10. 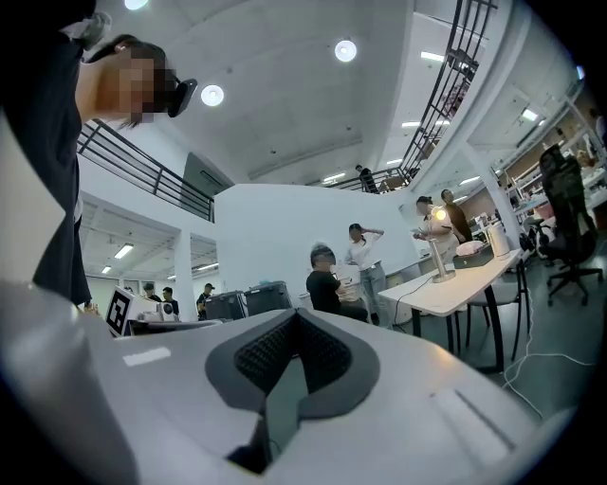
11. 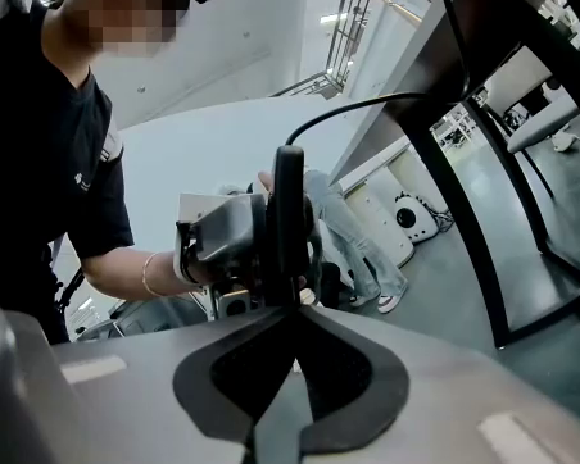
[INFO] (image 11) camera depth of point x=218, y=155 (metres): 2.04
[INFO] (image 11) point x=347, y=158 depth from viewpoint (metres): 0.35
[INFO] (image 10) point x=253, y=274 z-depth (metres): 2.74
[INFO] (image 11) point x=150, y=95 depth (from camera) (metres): 4.00
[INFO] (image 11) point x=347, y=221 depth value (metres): 1.19
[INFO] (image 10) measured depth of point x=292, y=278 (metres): 2.57
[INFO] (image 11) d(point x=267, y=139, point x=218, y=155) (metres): 0.59
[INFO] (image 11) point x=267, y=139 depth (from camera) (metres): 2.09
